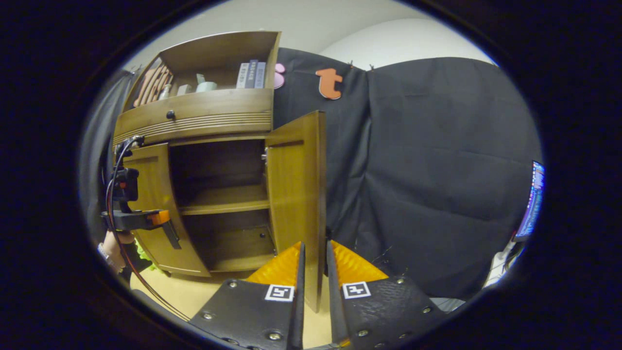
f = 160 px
Compared to pixel (404, 106), how much farther from the lens is pixel (368, 224)?
1: 0.340 m
2: 0.657 m
1
Estimate how far from the lens pixel (341, 196) is.
1: 0.489 m
2: 0.981 m
2
How far is pixel (394, 154) from where the picture was taken?
1: 2.603 m
2: 1.747 m
3: 0.787 m
4: 1.173 m
3
Does pixel (207, 95) appear closer to the camera than pixel (423, 170) in this picture?
1: No
2: Yes
2
Pixel (258, 183) is how far from the camera?
1: 0.357 m
2: 0.186 m
3: 1.321 m
4: 0.687 m
4
